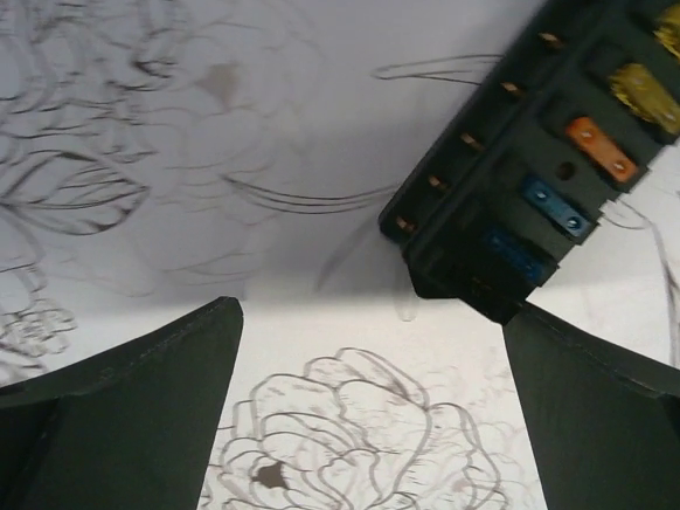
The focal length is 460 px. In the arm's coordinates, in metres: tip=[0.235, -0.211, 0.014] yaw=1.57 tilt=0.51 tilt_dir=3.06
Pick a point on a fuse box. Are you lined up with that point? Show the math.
Fuse box: pixel (611, 71)
Where the gripper would land: (355, 291)
Gap right in the image: about 0.064 m
Gap up in the image: about 0.071 m
Image right, in the arm's axes = (cos(yaw), sin(yaw)) = (cos(1.57), sin(1.57)) = (0.001, 1.000)
Image up, in the arm's axes = (-sin(yaw), cos(yaw)) = (-1.000, 0.001)
Move = gap right * image right + gap up * image up = 0.064 * (0.001, 1.000) + 0.071 * (-1.000, 0.001) = (-0.071, 0.064) m
Target = tip + move = (0.235, -0.211) + (-0.071, 0.064) = (0.164, -0.147) m
Length of the move = sqrt((-0.071)^2 + 0.064^2) = 0.096 m
Lined up (within 0.02 m)? 0.096 >= 0.02, so no
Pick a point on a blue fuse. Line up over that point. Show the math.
Blue fuse: pixel (535, 191)
Where the gripper would land: (355, 291)
Gap right in the image: about 0.049 m
Gap up in the image: about 0.041 m
Image right, in the arm's axes = (cos(yaw), sin(yaw)) = (cos(1.57), sin(1.57)) = (0.001, 1.000)
Image up, in the arm's axes = (-sin(yaw), cos(yaw)) = (-1.000, 0.001)
Move = gap right * image right + gap up * image up = 0.049 * (0.001, 1.000) + 0.041 * (-1.000, 0.001) = (-0.041, 0.049) m
Target = tip + move = (0.235, -0.211) + (-0.041, 0.049) = (0.194, -0.162) m
Length of the move = sqrt((-0.041)^2 + 0.049^2) = 0.064 m
Lined up before the move (within 0.02 m)? 0.064 >= 0.02, so no
